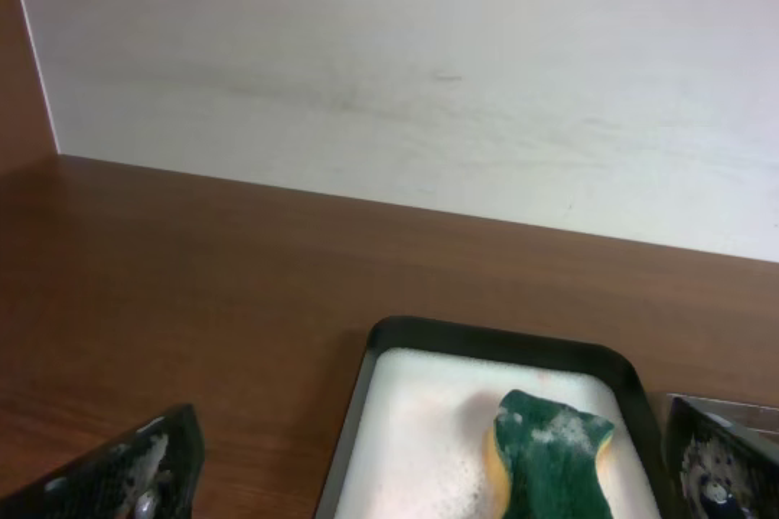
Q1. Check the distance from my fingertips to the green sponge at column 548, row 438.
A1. 19.8 cm

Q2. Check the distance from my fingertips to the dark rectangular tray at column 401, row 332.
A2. 25.4 cm

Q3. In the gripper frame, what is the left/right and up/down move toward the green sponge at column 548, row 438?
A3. right: 6.5 cm / down: 13.9 cm

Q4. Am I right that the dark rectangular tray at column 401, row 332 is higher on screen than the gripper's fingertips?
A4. yes

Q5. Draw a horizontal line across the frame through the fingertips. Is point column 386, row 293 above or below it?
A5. above

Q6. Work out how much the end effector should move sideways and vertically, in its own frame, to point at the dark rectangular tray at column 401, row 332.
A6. left: 2.5 cm / down: 12.8 cm

